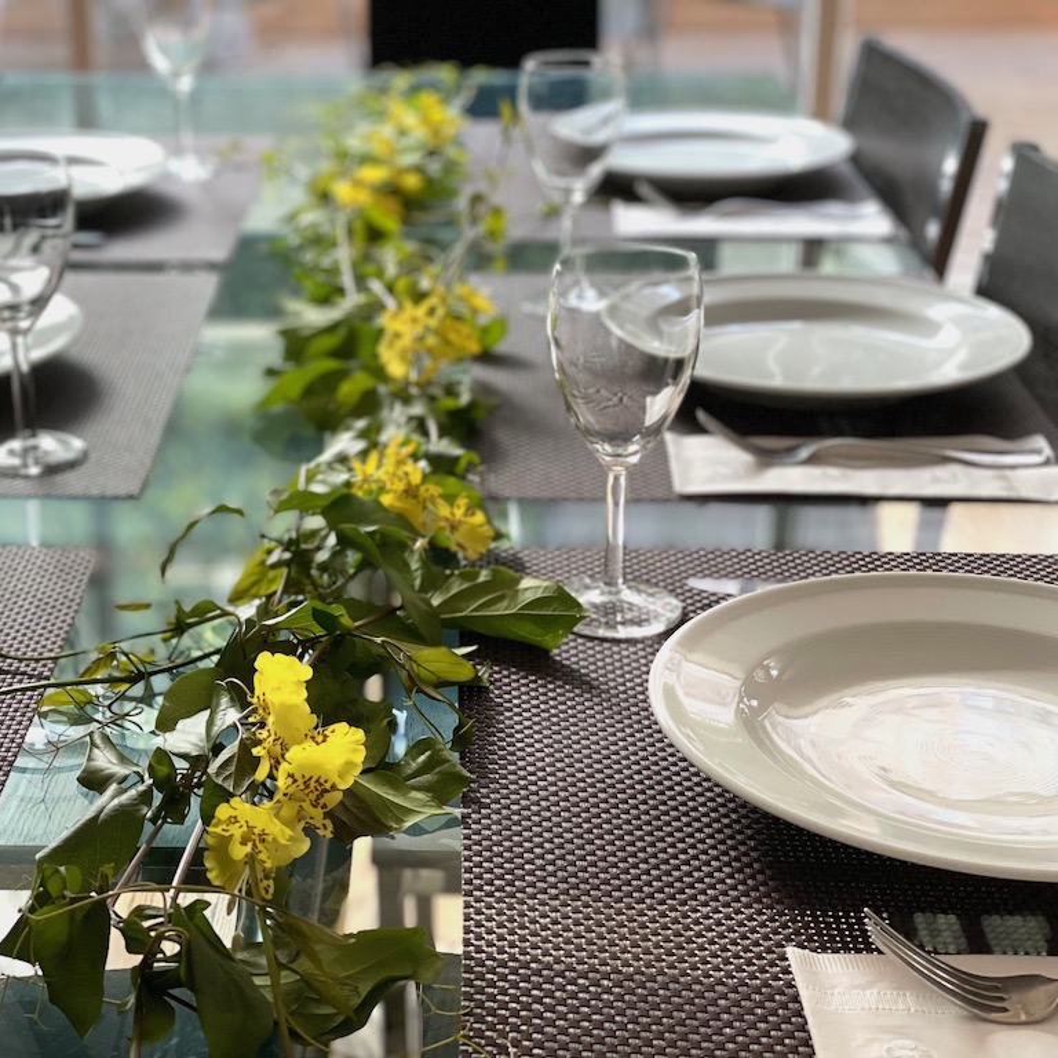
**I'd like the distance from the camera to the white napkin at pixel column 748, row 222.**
Around 180.4 cm.

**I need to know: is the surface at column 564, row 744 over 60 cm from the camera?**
Yes.

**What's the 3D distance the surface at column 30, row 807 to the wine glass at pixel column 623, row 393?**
Around 34.9 cm.

